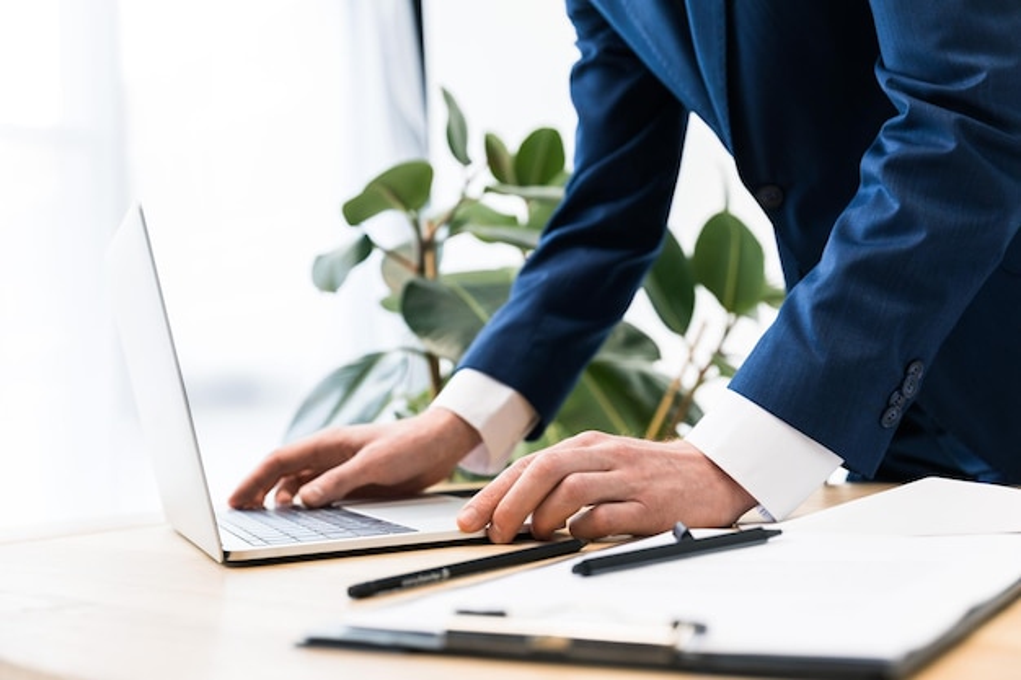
Input: Is the black clipboard clip seen at (570,640) in excess of 30 cm from the lens? Return a boolean.
Output: True
Input: Where along the depth axis is the laptop seen at (188,459), counting from the camera (cm)? A rough figure will do. Leave out the unit.
Output: 106
Input: If I'm looking through this camera, how far away is the black pen seen at (465,568) (cm)? A rough figure will do. Leave out the unit.
Output: 96
Input: Could you estimate how far the laptop keyboard seen at (304,525) is from the camera (cm)? A rough figure will do. Leave out the unit.
Output: 116
